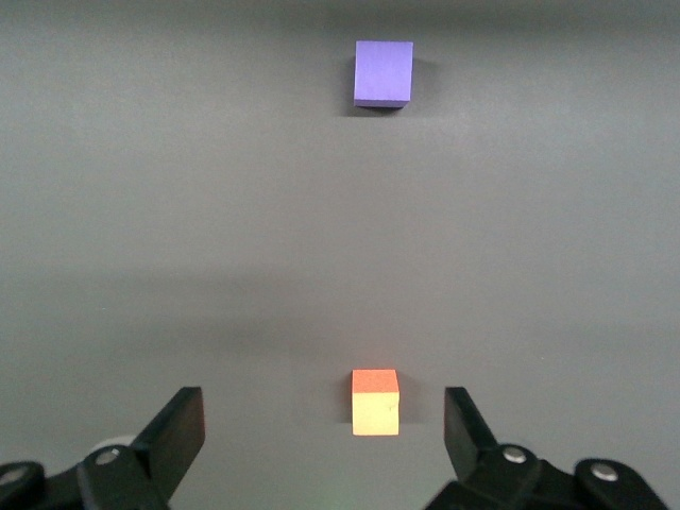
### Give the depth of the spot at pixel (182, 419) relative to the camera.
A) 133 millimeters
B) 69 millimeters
A)

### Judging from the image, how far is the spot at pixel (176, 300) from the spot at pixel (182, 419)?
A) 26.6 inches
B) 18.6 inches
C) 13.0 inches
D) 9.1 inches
B)

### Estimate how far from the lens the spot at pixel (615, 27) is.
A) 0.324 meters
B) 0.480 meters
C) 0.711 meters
B)

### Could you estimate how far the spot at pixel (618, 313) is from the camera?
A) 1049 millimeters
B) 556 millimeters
B)

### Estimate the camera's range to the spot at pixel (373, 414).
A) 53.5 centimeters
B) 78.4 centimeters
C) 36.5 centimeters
A)

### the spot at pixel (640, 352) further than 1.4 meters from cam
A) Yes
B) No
B)

